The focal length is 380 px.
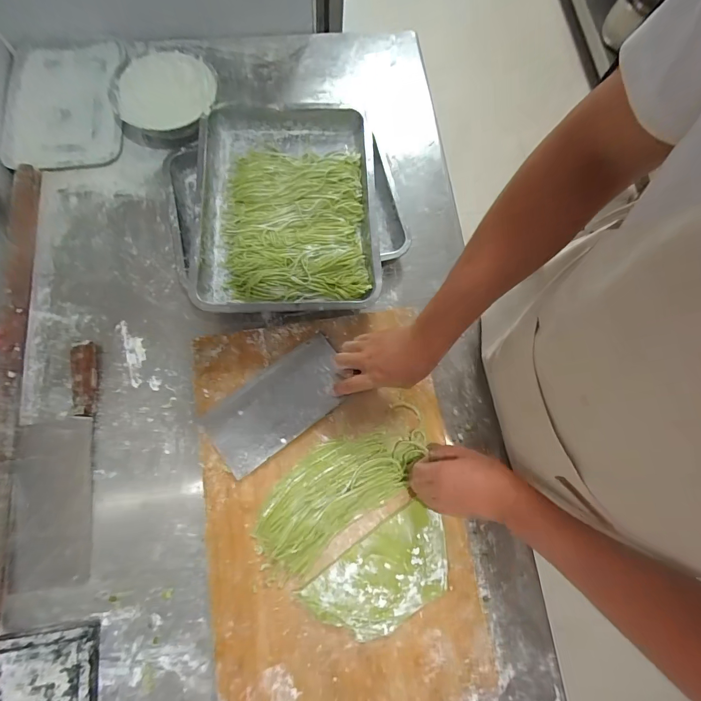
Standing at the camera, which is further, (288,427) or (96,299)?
(96,299)

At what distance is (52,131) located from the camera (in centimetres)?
76.6

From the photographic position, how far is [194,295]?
0.564m

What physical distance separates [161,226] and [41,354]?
0.297 metres

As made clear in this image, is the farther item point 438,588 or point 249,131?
point 249,131

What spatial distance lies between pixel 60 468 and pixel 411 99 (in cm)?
122.1

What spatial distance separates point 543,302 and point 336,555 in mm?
438

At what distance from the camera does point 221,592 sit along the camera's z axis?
52.3cm

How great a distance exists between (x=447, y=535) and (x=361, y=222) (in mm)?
510

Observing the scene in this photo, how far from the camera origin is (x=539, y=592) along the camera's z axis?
566 mm

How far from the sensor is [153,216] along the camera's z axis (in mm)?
693

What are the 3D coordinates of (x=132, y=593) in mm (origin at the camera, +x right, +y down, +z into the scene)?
(-315, 350, 542)

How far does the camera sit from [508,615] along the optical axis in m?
0.554

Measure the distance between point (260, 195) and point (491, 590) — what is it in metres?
0.728

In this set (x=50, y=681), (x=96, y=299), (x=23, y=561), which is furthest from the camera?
(x=96, y=299)

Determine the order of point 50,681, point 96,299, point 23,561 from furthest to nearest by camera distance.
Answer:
point 96,299
point 23,561
point 50,681

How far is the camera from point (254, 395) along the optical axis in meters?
0.584

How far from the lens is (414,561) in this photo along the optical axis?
539 millimetres

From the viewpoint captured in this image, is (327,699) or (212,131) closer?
(327,699)

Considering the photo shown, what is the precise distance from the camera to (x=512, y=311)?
552mm

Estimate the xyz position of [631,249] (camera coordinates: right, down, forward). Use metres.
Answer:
(0.192, -0.069, 0.256)

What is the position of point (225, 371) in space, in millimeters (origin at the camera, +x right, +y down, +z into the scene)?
(-200, 34, 602)

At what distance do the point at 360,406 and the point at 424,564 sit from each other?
0.800 ft
